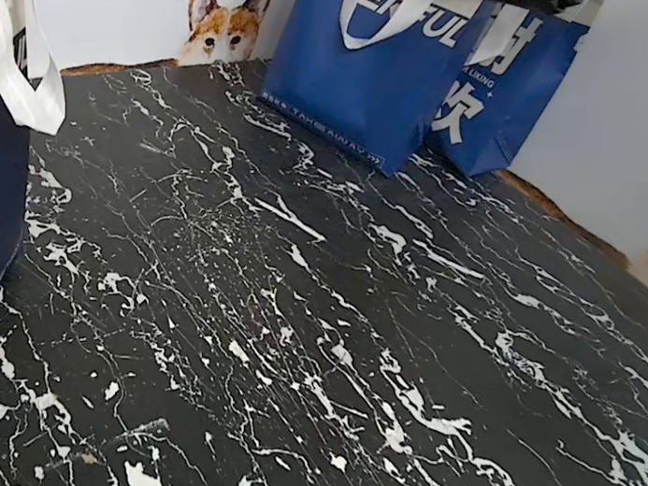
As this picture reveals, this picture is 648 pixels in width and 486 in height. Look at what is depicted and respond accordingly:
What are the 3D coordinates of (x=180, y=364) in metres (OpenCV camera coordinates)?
(-0.108, 0.085, 0.459)

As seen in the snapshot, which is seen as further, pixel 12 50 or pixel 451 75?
pixel 451 75

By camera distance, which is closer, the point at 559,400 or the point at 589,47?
the point at 559,400

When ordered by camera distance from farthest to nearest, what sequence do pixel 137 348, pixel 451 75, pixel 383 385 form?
1. pixel 451 75
2. pixel 383 385
3. pixel 137 348

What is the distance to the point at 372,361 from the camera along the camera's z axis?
0.554m

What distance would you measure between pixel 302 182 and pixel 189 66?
246 mm

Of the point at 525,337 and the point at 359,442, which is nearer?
the point at 359,442

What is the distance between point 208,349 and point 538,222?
1.648ft

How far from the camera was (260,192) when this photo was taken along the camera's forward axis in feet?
2.188

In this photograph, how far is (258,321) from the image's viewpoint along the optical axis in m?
0.530

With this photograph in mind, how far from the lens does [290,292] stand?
22.53 inches

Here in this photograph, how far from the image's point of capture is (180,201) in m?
0.603

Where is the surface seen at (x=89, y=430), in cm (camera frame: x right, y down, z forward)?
(-15.3, 11.6, 38.9)

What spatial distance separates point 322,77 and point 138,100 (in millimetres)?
218

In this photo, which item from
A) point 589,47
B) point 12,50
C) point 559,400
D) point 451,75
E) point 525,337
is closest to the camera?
point 12,50

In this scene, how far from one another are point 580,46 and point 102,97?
58.0 centimetres

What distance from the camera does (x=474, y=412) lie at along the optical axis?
1.856ft

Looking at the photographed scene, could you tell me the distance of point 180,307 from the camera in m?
0.502

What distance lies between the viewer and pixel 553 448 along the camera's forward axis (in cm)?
57.5

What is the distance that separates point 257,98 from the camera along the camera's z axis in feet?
2.700

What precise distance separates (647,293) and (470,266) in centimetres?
21.7

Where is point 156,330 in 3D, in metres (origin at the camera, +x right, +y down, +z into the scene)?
(-0.130, 0.063, 0.472)

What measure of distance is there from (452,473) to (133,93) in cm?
49.4
